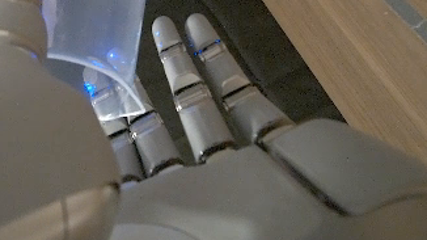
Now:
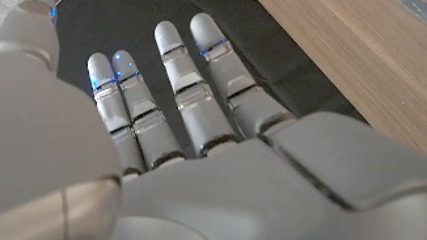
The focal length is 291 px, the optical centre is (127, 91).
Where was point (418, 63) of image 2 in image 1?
[420, 93]
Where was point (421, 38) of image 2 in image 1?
out of view
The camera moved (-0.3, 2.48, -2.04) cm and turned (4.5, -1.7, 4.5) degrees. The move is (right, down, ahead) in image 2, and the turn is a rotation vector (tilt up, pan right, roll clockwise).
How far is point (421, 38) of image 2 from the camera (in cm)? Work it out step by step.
In image 1: out of view, so can't triangulate
Depth by eye ≈ 25.1 cm
